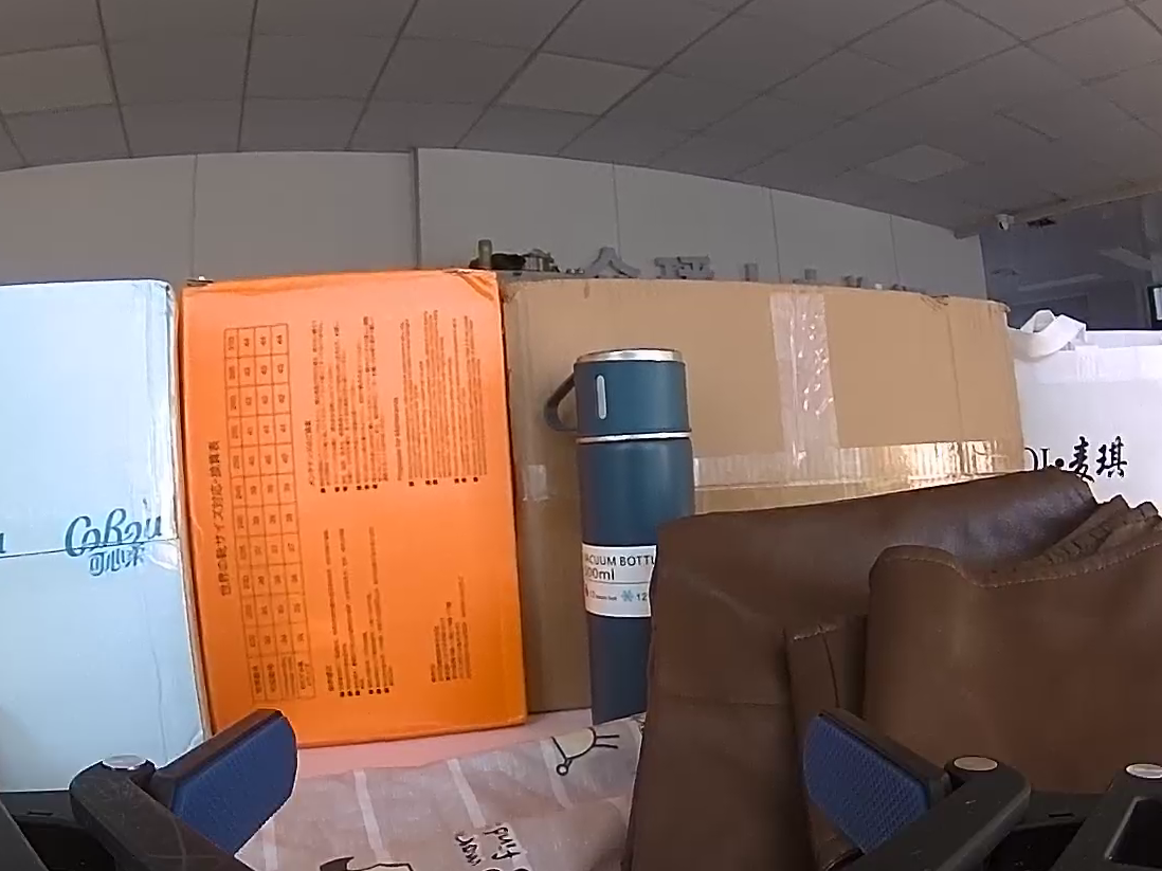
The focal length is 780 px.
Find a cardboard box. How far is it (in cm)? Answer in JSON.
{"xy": [345, 406], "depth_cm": 45.8}
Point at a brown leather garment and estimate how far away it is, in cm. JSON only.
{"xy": [721, 847], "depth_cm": 22.7}
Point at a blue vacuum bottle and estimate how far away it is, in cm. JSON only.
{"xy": [633, 393], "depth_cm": 41.9}
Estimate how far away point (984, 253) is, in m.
4.704
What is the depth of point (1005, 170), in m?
3.661
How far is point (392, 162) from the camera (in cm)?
366.9
